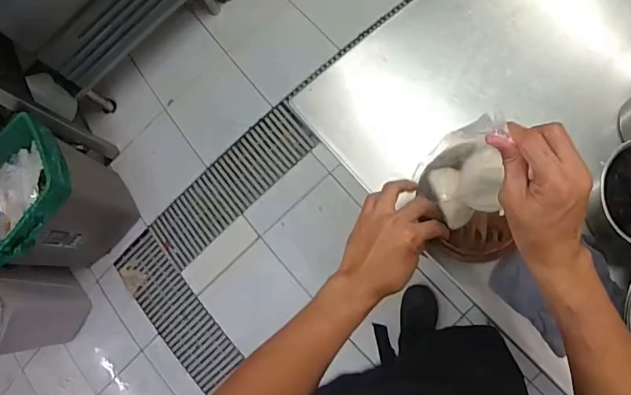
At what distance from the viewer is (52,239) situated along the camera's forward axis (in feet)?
4.469

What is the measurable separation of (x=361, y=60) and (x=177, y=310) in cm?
123.0

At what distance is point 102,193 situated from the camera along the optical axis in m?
1.762

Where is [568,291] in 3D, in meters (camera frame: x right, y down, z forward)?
(0.207, 0.083, 0.358)

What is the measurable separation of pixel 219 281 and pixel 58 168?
652 millimetres

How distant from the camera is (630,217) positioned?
0.498 meters

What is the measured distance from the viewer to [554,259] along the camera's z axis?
14.12 inches

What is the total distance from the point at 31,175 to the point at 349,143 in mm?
996

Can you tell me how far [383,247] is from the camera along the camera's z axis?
1.645ft

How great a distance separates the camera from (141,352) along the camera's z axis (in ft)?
5.199

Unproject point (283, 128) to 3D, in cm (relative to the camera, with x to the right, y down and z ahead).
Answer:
(-11.2, -23.5, 165.0)

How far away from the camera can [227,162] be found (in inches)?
64.89

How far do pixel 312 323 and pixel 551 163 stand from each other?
272 mm

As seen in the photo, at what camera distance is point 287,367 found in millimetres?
424

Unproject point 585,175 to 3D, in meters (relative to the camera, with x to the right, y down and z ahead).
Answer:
(0.208, -0.015, 0.333)

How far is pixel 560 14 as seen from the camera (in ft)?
2.079
